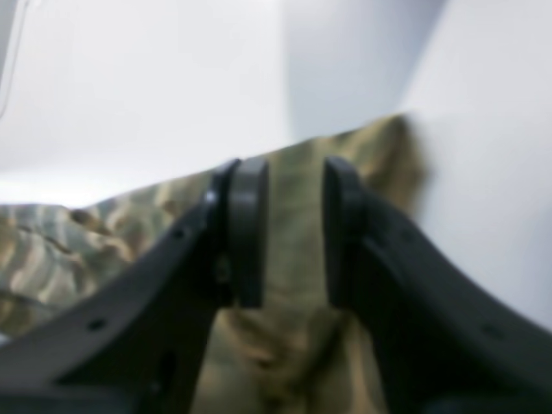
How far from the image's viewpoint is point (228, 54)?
0.27 metres

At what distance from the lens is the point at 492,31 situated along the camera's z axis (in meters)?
0.16

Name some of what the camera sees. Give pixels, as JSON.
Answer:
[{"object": "T-shirt", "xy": [4, 242]}]

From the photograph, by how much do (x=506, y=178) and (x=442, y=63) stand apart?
64 millimetres

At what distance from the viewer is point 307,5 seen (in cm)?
22.6

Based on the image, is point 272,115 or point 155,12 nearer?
point 272,115

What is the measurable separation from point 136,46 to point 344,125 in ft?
0.86

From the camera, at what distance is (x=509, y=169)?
5.64 inches

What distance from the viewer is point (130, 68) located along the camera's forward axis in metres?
0.35

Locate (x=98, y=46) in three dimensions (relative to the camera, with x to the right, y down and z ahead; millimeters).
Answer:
(-198, -181, 405)

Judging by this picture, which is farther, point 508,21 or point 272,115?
point 272,115

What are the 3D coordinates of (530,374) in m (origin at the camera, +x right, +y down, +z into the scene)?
(0.034, 0.022, 0.045)

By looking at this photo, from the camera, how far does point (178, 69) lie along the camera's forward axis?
30.2cm

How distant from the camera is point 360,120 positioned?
18.9 cm

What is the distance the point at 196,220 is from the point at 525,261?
127mm

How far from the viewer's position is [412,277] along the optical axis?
6.7 cm

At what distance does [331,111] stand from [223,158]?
0.09 m

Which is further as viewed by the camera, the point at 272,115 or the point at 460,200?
the point at 272,115
